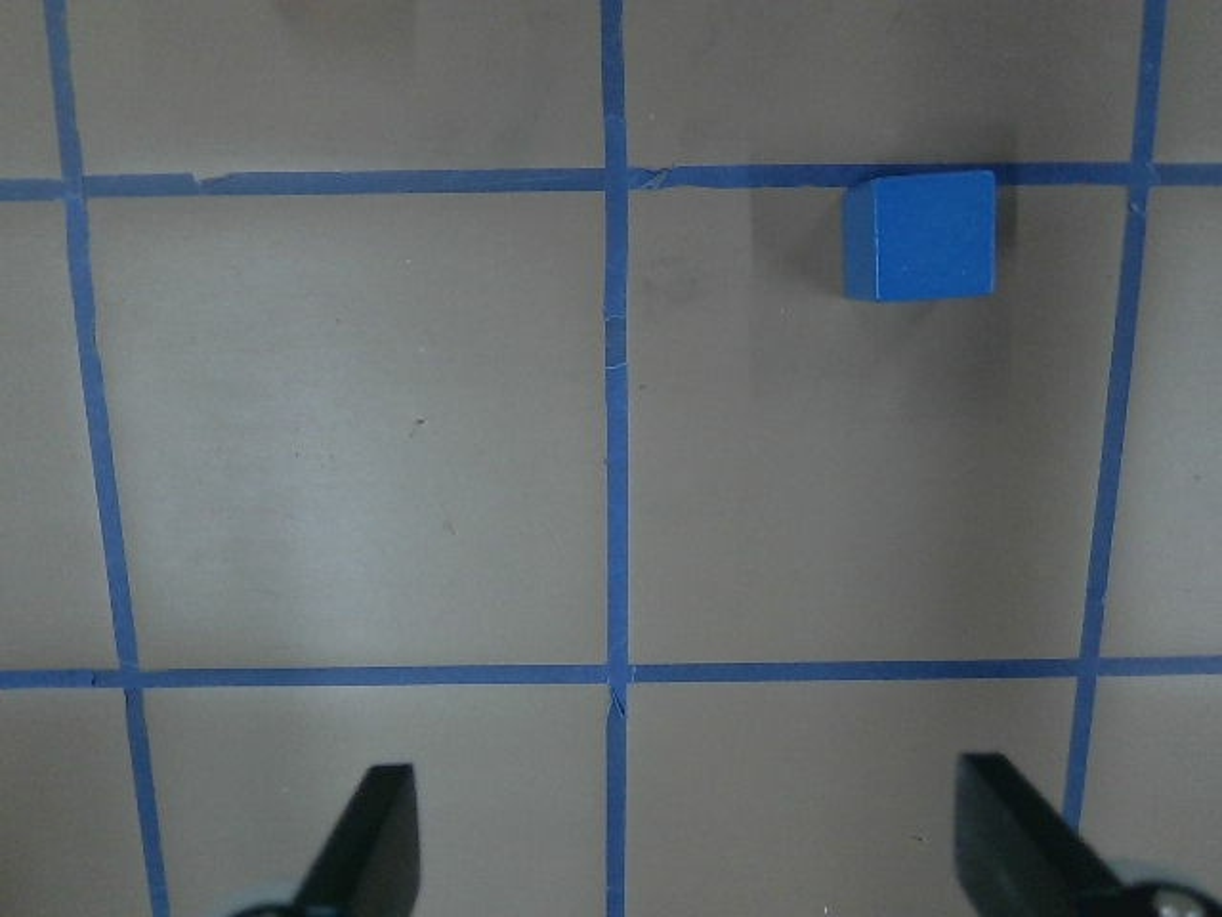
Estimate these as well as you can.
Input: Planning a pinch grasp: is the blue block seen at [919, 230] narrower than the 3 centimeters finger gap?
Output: no
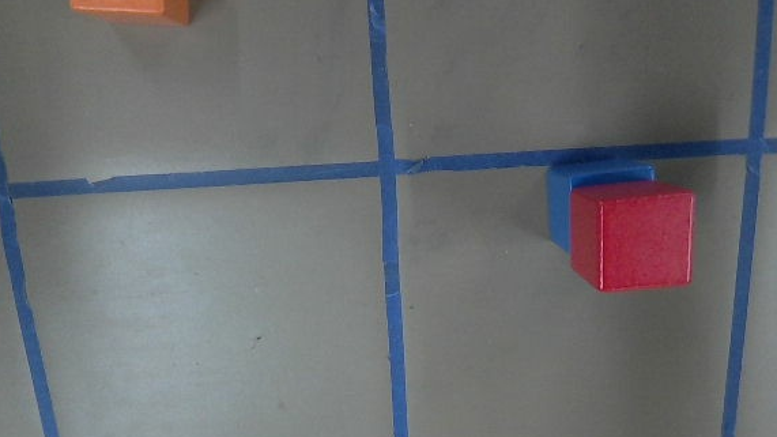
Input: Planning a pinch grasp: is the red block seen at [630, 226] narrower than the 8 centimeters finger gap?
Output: yes
